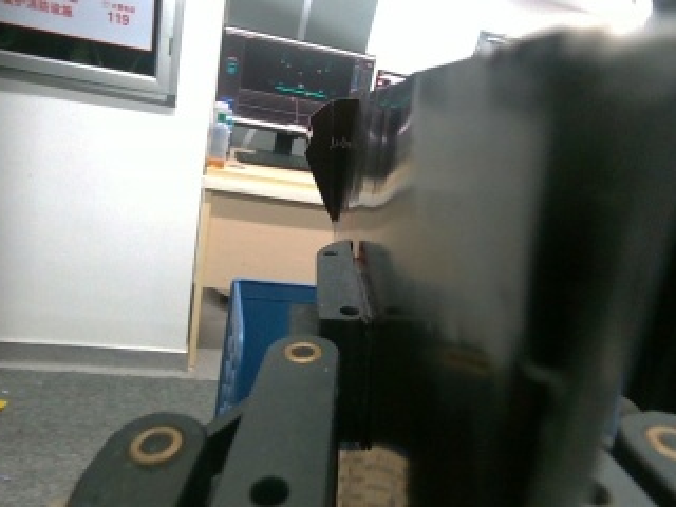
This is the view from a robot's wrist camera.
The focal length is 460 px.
direct distance the spot at (303, 248)–the magazine at pixel (527, 263) (meters)	1.6
the spot at (77, 189) or the magazine at pixel (527, 263) nearer camera	magazine at pixel (527, 263)
distance between the spot at (653, 478) and the spot at (197, 315) (meters)	1.6
the spot at (322, 79) depth estimate (meters)	1.8
the spot at (68, 282) observed depth (meters)	1.4
the spot at (653, 478)-the spot at (197, 315) closer to camera	spot at (653, 478)
the spot at (273, 241) ↔ the spot at (68, 282) distance (meters)	0.7
the spot at (273, 241) depth (meters)	1.6
